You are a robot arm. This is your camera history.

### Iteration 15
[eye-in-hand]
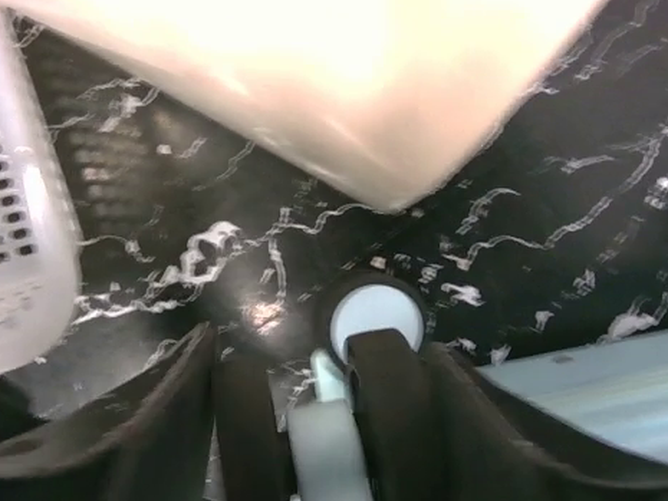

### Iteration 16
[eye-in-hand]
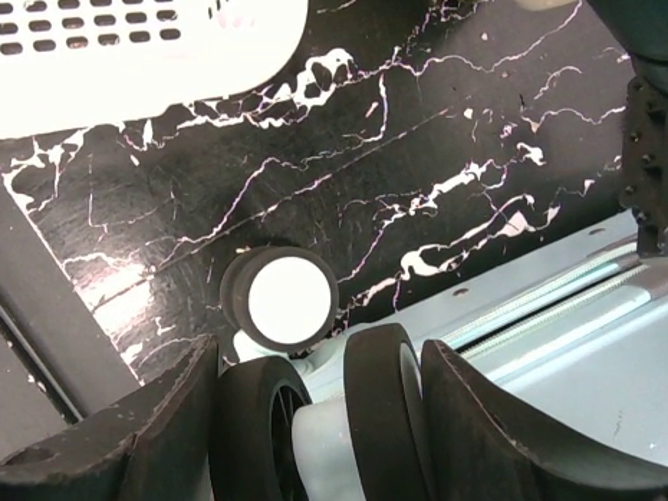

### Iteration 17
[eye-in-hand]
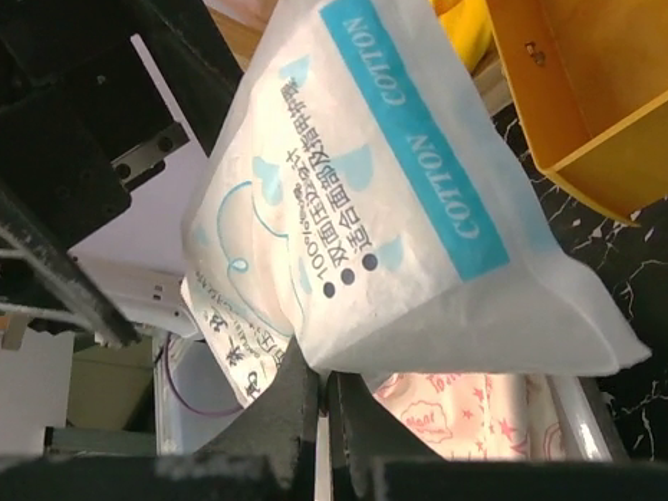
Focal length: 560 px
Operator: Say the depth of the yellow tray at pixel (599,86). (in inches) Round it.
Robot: 13 inches
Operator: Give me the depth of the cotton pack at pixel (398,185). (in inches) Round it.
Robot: 4 inches
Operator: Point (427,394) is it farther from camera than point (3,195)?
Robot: yep
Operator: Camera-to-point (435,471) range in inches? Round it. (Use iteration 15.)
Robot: 4 inches
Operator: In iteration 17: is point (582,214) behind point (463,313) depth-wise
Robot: yep
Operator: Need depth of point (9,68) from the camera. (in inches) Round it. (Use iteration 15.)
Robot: 8 inches
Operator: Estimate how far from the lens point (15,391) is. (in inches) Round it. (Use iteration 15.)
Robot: 6 inches
